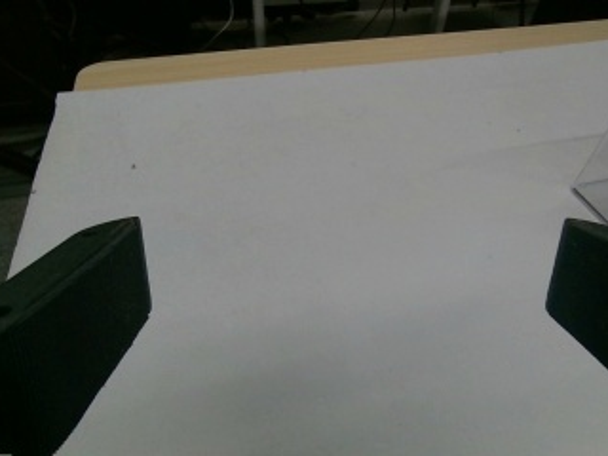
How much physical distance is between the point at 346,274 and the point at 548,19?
56.89 inches

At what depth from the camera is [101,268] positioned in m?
0.08

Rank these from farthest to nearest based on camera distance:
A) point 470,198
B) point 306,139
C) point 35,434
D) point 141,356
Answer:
1. point 306,139
2. point 470,198
3. point 141,356
4. point 35,434

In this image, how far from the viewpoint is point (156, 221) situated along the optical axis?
0.24 m

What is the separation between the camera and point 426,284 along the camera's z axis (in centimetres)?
21.6

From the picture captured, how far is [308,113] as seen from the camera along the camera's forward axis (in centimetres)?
32.3

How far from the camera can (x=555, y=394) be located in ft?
0.58

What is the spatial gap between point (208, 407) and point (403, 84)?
0.978 feet

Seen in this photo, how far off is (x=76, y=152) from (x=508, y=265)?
285 millimetres

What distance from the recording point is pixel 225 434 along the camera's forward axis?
16.6 centimetres

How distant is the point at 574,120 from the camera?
0.32 metres

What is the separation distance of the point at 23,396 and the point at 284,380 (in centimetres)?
13.3

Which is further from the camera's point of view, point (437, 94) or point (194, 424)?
point (437, 94)

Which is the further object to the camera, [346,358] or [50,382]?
[346,358]

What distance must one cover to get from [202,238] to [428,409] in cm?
14.6

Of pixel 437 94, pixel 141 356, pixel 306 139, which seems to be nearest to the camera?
pixel 141 356

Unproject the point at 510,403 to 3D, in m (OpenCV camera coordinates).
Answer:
(0.089, 0.076, 0.173)

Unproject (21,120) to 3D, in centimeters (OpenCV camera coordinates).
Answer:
(-85.8, -32.8, 128.4)

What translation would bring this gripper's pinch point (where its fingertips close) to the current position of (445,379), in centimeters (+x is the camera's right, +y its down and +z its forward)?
(4.9, 6.0, 6.8)

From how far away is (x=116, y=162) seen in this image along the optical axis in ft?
0.92

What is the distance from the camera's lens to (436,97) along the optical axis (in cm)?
34.1

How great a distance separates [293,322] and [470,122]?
0.22 meters

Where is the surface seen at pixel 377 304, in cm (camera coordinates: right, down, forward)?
(3.7, 3.9, 20.7)

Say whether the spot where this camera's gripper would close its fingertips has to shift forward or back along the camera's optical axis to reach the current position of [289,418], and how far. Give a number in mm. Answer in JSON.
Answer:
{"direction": "forward", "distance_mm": 57}

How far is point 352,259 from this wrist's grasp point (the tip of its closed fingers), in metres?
0.12

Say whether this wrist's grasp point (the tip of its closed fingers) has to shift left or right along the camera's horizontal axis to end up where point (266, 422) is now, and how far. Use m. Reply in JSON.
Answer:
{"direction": "left", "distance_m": 0.029}
